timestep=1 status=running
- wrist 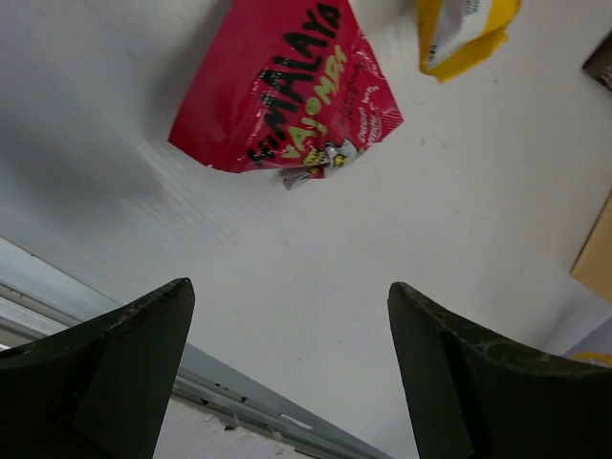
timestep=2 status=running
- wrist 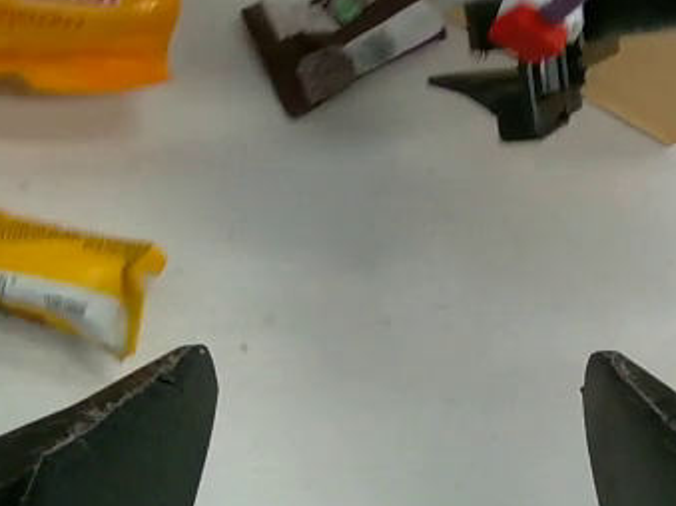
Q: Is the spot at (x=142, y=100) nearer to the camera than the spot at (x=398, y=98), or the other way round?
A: the spot at (x=142, y=100)
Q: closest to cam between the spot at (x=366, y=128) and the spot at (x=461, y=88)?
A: the spot at (x=461, y=88)
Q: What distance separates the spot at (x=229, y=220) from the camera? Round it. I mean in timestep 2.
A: 40 cm
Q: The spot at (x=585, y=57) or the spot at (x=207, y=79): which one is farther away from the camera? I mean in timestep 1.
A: the spot at (x=585, y=57)
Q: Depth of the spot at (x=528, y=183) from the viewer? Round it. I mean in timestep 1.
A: 30 cm
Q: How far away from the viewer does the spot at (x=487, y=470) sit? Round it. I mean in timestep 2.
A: 42 cm
